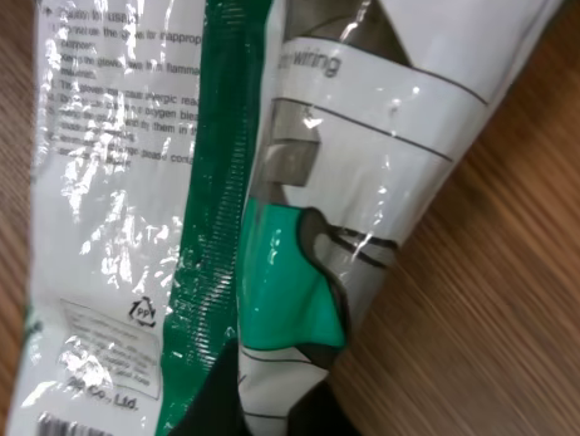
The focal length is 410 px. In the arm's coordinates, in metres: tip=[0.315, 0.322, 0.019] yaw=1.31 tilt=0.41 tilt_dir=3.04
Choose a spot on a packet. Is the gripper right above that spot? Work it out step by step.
Packet: pixel (328, 176)
Going straight down, the gripper lands at: (266, 358)
Error right in the picture ~ 0.012 m
Error up in the picture ~ 0.040 m
Picture right, in the arm's axes = (cos(yaw), sin(yaw)) = (cos(1.31), sin(1.31)) = (0.258, 0.966)
Picture up, in the arm's axes = (-sin(yaw), cos(yaw)) = (-0.966, 0.258)
Move = error right * picture right + error up * picture up = 0.012 * (0.258, 0.966) + 0.040 * (-0.966, 0.258) = (-0.036, 0.022) m
New position = tip + move = (0.315, 0.322) + (-0.036, 0.022) = (0.279, 0.344) m
Length of the move = sqrt((-0.036)**2 + 0.022**2) = 0.042 m
Lined up (within 0.02 m)? 0.042 >= 0.02, so no
